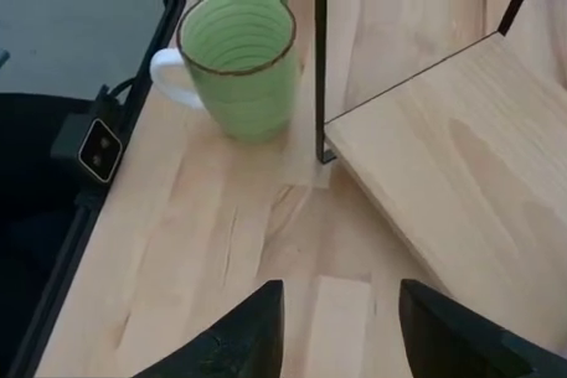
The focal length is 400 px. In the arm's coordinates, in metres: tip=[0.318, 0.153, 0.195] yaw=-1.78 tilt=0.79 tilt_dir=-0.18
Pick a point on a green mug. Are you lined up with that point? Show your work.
Green mug: at (235, 51)
Where the gripper would land if it went straight down: (331, 366)
Offset right in the image ≈ -0.076 m
Offset up in the image ≈ 0.243 m
Image right, in the arm's axes = (cos(yaw), sin(yaw)) = (cos(-1.78), sin(-1.78)) = (-0.208, -0.978)
Image up, in the arm's axes = (-sin(yaw), cos(yaw)) = (0.978, -0.208)
Move = offset right × image right + offset up × image up = -0.076 × (-0.208, -0.978) + 0.243 × (0.978, -0.208) = (0.253, 0.024) m
Target = tip + move = (0.318, 0.153) + (0.253, 0.024) = (0.571, 0.177) m
Distance to move = √(0.253² + 0.024²) = 0.254 m
Lined up (within 0.02 m)? 0.254 ≥ 0.02, so no
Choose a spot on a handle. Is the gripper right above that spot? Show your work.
Handle: at (166, 57)
Where the gripper would land if it went straight down: (331, 366)
Offset right in the image ≈ -0.124 m
Offset up in the image ≈ 0.218 m
Image right, in the arm's axes = (cos(yaw), sin(yaw)) = (cos(-1.78), sin(-1.78)) = (-0.208, -0.978)
Image up, in the arm's axes = (-sin(yaw), cos(yaw)) = (0.978, -0.208)
Move = offset right × image right + offset up × image up = -0.124 × (-0.208, -0.978) + 0.218 × (0.978, -0.208) = (0.239, 0.076) m
Target = tip + move = (0.318, 0.153) + (0.239, 0.076) = (0.557, 0.229) m
Distance to move = √(0.239² + 0.076²) = 0.251 m
Lined up (within 0.02 m)? 0.251 ≥ 0.02, so no
